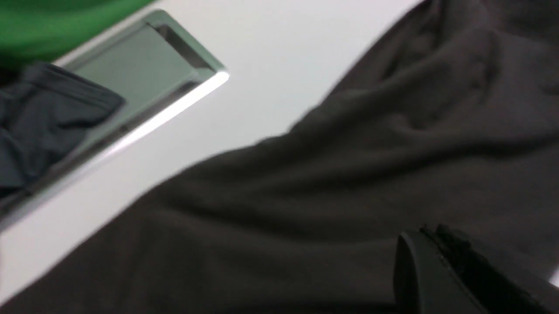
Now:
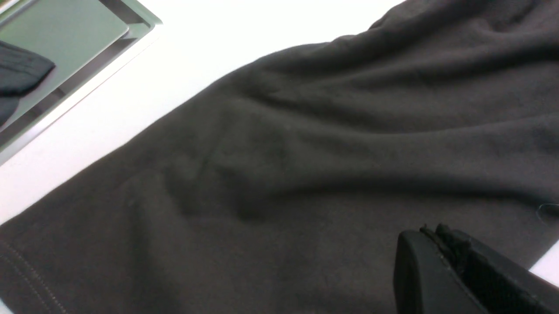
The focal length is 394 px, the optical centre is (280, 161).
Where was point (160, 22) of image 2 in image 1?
[223, 68]
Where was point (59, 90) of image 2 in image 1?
[124, 125]
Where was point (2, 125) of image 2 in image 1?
[69, 154]
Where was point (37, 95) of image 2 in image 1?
[105, 126]
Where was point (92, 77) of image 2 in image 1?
[157, 115]
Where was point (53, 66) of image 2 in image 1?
[123, 102]
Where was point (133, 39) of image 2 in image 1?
[198, 82]
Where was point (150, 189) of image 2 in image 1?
[200, 225]
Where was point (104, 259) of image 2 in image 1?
[151, 289]
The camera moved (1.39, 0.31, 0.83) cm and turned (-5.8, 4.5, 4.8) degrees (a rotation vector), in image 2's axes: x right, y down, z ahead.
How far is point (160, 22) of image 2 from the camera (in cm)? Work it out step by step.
Same point in image 1: (223, 68)
Lens distortion: small
With the camera's turn undone = (223, 68) rotated by (5.8, -4.5, -4.8) degrees = (179, 30)
Disparity in x = 179 − 160 = 19 px
Pixels from centre = 179 − 280 = -101 px
Depth = (focal length × move right − pixels from centre × move ahead) / disparity = (394 × 1.39 − (-101) × 0.83) / 19 = (547.66 − (-83.83)) / 19 = 631.49 / 19 = 33.2 cm
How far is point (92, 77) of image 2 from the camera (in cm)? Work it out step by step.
Same point in image 1: (157, 115)
Lens distortion: small
With the camera's turn undone = (157, 115) rotated by (5.8, -4.5, -4.8) degrees = (114, 84)
Disparity in x = 114 − 92 = 22 px
Pixels from centre = 114 − 280 = -166 px
Depth = (focal length × move right − pixels from centre × move ahead) / disparity = (394 × 1.39 − (-166) × 0.83) / 22 = (547.66 − (-137.78)) / 22 = 685.44 / 22 = 31.2 cm
